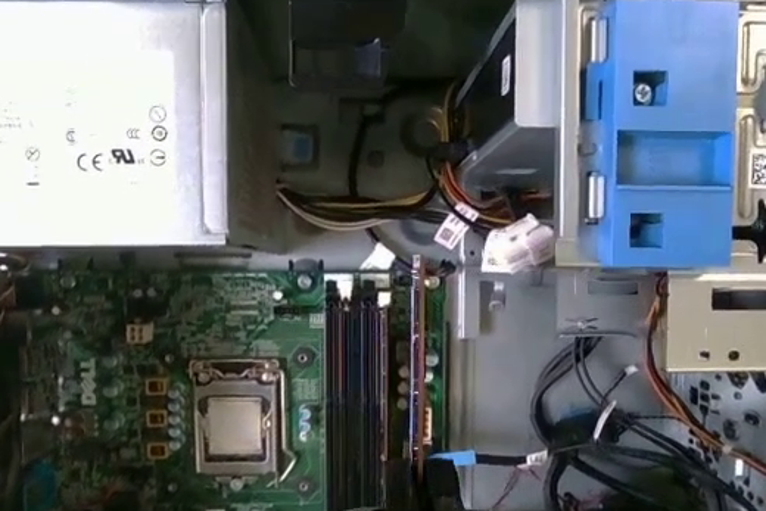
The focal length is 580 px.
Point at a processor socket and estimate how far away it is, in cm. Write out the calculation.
Position in the image: (239, 399)
Edges: (237, 361), (240, 475)
Size in the image = sqrt((240 - 237)^2 + (475 - 361)^2) = 114 px
Actual size: about 6.5 cm
Depth = focal length * actual size / size in the image = 580 * 6.5 / 114 = 33.1 cm
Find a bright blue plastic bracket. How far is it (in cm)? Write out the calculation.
Position in the image: (660, 100)
Edges: (592, 131), (733, 135)
Size in the image = sqrt((733 - 592)^2 + (135 - 131)^2) = 141 px
Actual size: about 4.2 cm
Depth = focal length * actual size / size in the image = 580 * 4.2 / 141 = 17.3 cm
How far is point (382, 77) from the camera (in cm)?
18.7
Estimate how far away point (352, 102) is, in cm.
33.2
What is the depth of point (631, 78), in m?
0.175
